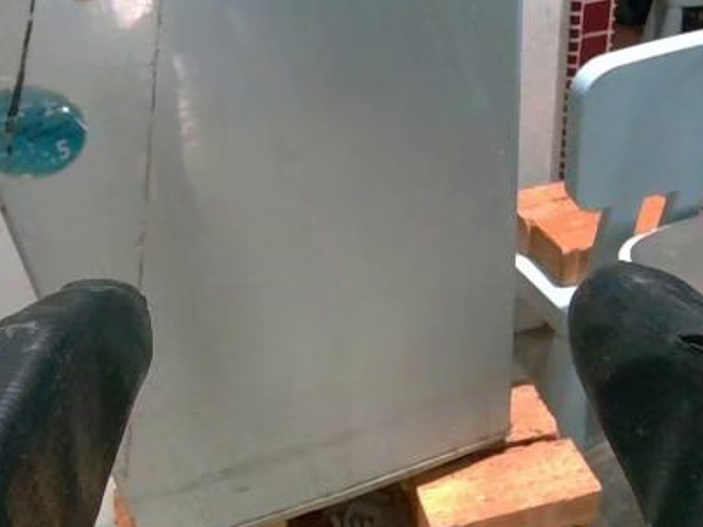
Depth to the point at (193, 201), please. Give it in metres.

Approximately 0.555 m.

How far does the camera sit from the point at (630, 141) (metres)?

That's 0.778 m.

Work out how far the point at (316, 371) is from the camera's viewpoint. Give it in metres.

Depth: 0.692 m.

How far is the point at (382, 390) from me, looking through this camera (metres)?

0.742 m from the camera.

I want to know how far the point at (365, 241) is from the camera. Give it in metres.

It's 0.634 m away.

